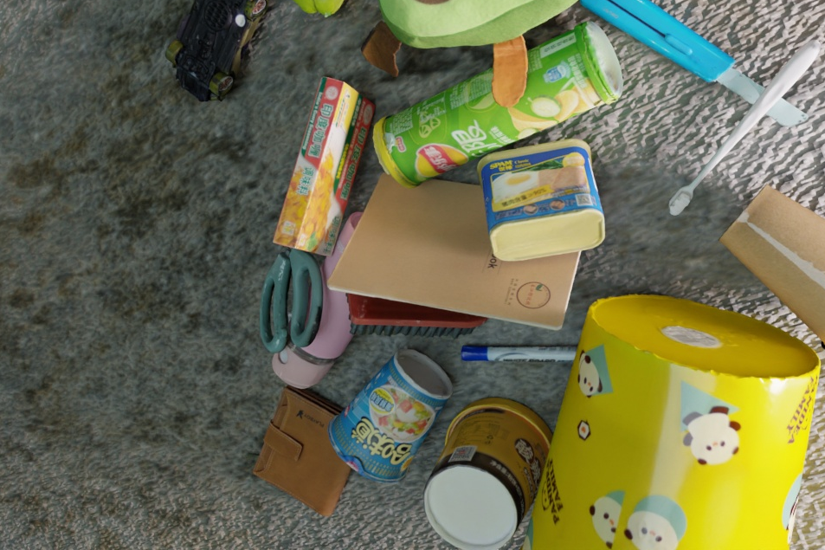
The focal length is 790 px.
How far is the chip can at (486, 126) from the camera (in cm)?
69.8
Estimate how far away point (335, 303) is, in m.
0.785
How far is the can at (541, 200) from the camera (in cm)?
68.5
